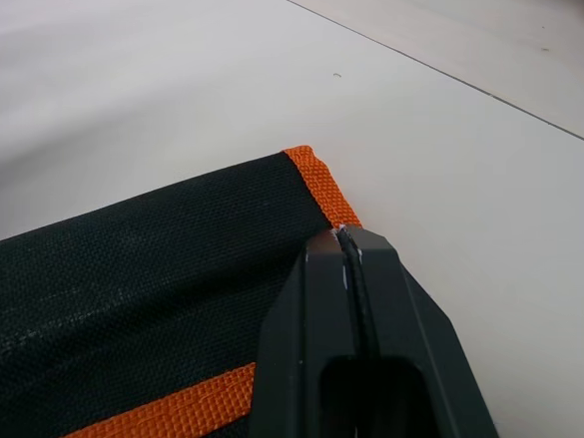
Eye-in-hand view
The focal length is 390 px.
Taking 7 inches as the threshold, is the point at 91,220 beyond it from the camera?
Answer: Nope.
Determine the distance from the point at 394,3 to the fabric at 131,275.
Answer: About 21.7 centimeters, straight-line.
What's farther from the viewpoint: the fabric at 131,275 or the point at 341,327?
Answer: I think the fabric at 131,275.
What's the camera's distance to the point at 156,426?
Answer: The point at 156,426 sits about 7.6 centimeters away.
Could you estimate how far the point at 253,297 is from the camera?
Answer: 9.9 centimeters from the camera.
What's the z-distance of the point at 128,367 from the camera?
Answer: Maybe 8.6 centimeters.
